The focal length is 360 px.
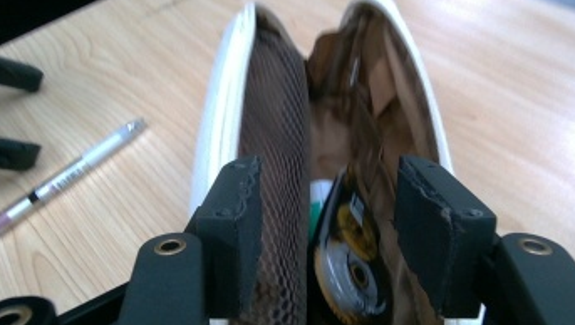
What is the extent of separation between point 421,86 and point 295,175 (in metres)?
0.07

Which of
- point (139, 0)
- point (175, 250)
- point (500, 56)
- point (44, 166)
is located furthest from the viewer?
point (139, 0)

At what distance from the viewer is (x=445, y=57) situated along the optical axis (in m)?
0.31

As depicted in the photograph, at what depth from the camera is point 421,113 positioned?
148 mm

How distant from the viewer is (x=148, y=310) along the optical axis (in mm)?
54

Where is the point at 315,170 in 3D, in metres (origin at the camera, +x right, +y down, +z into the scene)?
(0.020, 0.005, 0.248)

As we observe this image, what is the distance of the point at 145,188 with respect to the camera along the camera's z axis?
0.26 m

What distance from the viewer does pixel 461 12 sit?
34.5 cm

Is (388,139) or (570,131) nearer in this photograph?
(388,139)

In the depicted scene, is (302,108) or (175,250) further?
(302,108)

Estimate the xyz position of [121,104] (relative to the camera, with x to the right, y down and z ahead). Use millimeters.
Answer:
(-142, -50, 316)

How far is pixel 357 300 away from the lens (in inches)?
6.20

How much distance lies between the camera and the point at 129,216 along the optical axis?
245 mm

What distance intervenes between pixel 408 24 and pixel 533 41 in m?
0.11

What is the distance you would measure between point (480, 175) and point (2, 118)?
0.39 m

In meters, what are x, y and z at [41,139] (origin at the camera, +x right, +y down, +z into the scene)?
(-0.200, -0.018, 0.300)

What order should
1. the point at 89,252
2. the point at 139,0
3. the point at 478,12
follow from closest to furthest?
the point at 89,252, the point at 478,12, the point at 139,0

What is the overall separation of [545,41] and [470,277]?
32.9 cm

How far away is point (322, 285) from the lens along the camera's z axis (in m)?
0.16

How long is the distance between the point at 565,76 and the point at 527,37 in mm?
54

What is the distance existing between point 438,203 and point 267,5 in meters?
0.35

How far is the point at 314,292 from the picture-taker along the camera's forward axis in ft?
0.55

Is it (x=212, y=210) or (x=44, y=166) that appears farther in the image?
(x=44, y=166)
